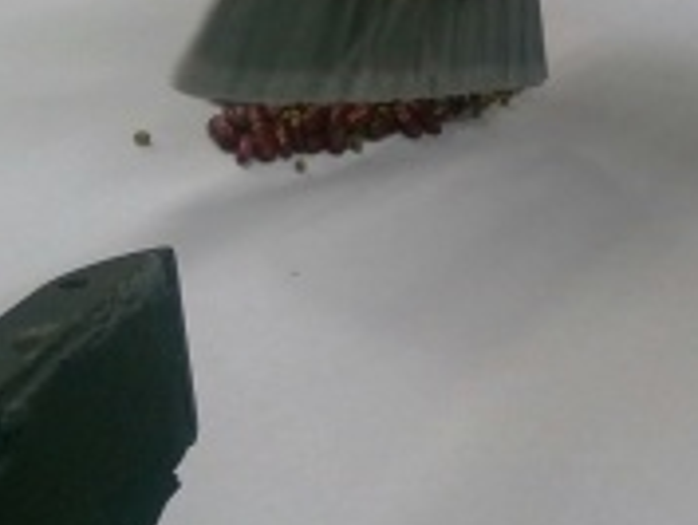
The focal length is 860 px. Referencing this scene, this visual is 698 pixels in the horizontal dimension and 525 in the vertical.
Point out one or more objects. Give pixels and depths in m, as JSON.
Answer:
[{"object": "single greenish bean", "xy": [143, 140], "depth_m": 0.309}]

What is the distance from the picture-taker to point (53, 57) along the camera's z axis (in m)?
0.347

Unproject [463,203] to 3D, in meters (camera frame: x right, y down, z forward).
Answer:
(0.041, -0.021, 0.299)

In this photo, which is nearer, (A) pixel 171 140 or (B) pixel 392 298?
(B) pixel 392 298

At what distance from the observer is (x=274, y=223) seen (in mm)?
279

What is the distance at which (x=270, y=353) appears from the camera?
235 millimetres

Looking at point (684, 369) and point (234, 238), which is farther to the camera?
point (234, 238)

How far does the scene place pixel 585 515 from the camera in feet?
0.655

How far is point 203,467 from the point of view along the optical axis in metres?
0.206

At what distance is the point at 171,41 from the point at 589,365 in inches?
8.79

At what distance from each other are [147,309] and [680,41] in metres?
0.426

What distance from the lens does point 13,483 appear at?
0.068 meters

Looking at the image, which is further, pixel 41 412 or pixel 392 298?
pixel 392 298

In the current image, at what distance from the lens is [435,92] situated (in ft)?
0.958

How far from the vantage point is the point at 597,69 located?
400mm

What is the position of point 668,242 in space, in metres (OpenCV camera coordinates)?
(0.114, -0.007, 0.293)
